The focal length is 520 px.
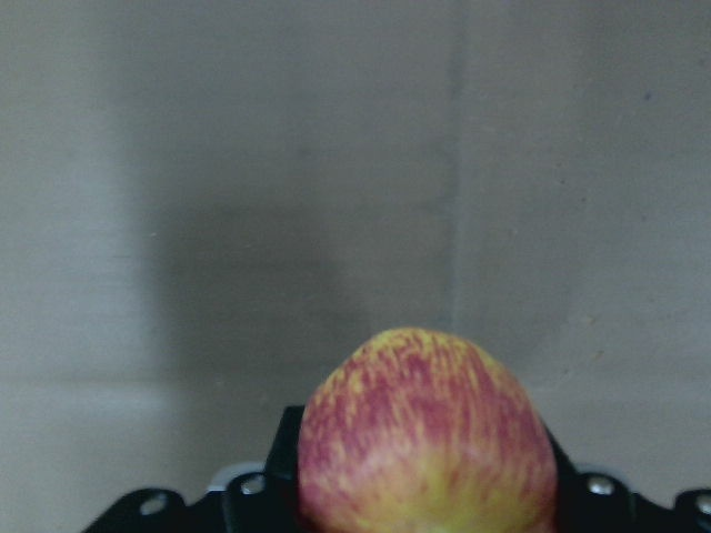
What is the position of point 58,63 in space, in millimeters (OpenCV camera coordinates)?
(-108, -71, 182)

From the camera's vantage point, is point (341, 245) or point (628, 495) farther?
point (341, 245)

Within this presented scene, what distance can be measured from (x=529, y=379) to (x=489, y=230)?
6.5 centimetres

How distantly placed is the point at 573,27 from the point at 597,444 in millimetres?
165

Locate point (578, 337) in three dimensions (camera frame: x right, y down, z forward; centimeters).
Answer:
(8.4, 2.8, 20.5)

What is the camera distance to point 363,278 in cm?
20.1

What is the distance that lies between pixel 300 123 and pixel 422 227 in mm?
58

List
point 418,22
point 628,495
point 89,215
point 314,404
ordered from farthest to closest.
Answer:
point 89,215, point 418,22, point 314,404, point 628,495

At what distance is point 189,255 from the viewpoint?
0.200 metres

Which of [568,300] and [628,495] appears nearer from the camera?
[628,495]

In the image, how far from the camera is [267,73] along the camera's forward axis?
0.181 m

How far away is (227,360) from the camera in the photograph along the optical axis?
8.35 inches

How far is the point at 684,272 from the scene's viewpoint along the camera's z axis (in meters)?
0.197

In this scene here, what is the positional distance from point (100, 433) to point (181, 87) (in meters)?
0.150

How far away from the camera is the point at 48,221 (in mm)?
198

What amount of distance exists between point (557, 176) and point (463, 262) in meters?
0.046

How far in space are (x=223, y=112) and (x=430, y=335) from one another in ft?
0.368

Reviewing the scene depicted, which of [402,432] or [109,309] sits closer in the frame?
[402,432]

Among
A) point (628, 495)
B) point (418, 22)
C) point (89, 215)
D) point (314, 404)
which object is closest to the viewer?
point (628, 495)

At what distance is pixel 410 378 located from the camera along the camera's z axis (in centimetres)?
11.6

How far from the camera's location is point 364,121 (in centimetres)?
18.4

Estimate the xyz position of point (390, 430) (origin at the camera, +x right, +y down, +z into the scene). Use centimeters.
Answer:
(0.5, 3.4, 10.8)

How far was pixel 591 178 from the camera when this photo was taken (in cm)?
18.8
